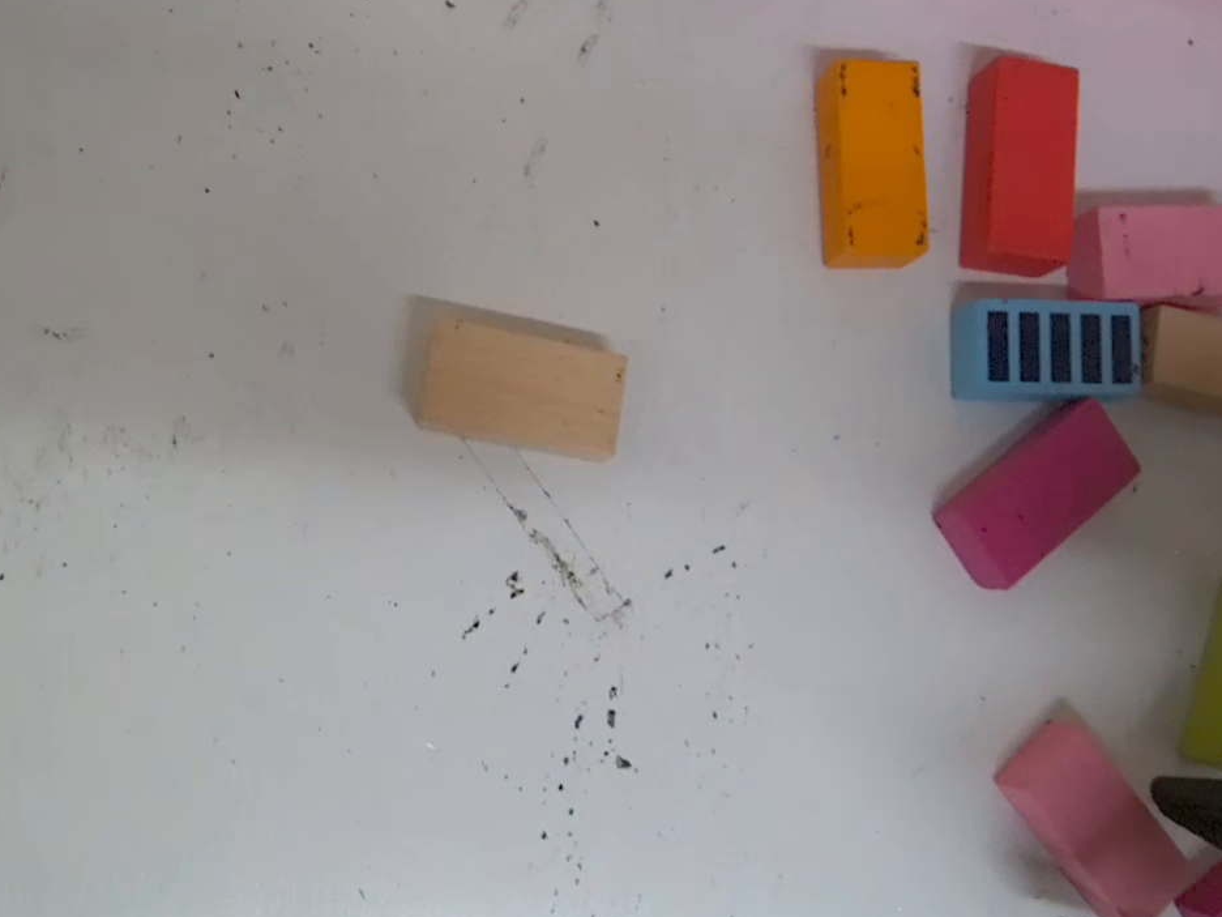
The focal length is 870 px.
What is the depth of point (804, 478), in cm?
27.8
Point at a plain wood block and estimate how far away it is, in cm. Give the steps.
Pixel: (533, 392)
Endpoints: (426, 370), (622, 408)
Size in pixels = √((622 − 426)² + (408 − 370)²) = 200 px
Real size ≈ 5.8 cm
Depth = focal length × real size ÷ size in pixels = 870 × 5.8 ÷ 200 = 25.2 cm
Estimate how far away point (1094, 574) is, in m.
0.290
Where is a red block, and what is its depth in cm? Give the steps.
Pixel: (1021, 109)
Endpoints: (966, 163), (1074, 169)
Size in pixels = √((1074 − 966)² + (169 − 163)²) = 108 px
Real size ≈ 3.3 cm
Depth = focal length × real size ÷ size in pixels = 870 × 3.3 ÷ 108 = 26.6 cm
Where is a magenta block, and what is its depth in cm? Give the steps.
Pixel: (1064, 473)
Endpoints: (961, 560), (1114, 428)
Size in pixels = √((1114 − 961)² + (560 − 428)²) = 202 px
Real size ≈ 6.3 cm
Depth = focal length × real size ÷ size in pixels = 870 × 6.3 ÷ 202 = 27.1 cm
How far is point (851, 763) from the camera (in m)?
0.278
